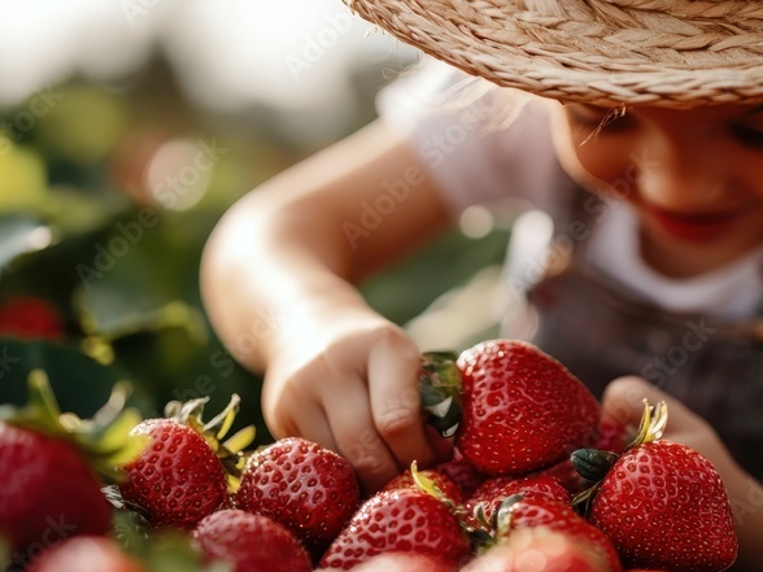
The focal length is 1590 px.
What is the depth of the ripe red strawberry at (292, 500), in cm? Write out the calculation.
Opposite edges: (249, 457), (349, 519)
Real span ≈ 2.8 cm
Apparent span = √((349 - 249)² + (519 - 457)²) = 118 px
Depth = focal length × real span / apparent span = 1590 × 2.8 / 118 = 37.7 cm
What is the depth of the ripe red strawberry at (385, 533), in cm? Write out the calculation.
Opposite edges: (323, 556), (469, 548)
Real span ≈ 3.2 cm
Apparent span = √((469 - 323)² + (556 - 548)²) = 146 px
Depth = focal length × real span / apparent span = 1590 × 3.2 / 146 = 34.8 cm
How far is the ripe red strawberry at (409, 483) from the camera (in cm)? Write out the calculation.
Opposite edges: (382, 488), (464, 499)
Real span ≈ 2.0 cm
Apparent span = √((464 - 382)² + (499 - 488)²) = 83 px
Depth = focal length × real span / apparent span = 1590 × 2.0 / 83 = 38.3 cm
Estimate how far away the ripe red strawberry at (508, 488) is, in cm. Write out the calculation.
Opposite edges: (463, 504), (570, 494)
Real span ≈ 2.5 cm
Apparent span = √((570 - 463)² + (504 - 494)²) = 107 px
Depth = focal length × real span / apparent span = 1590 × 2.5 / 107 = 37.1 cm
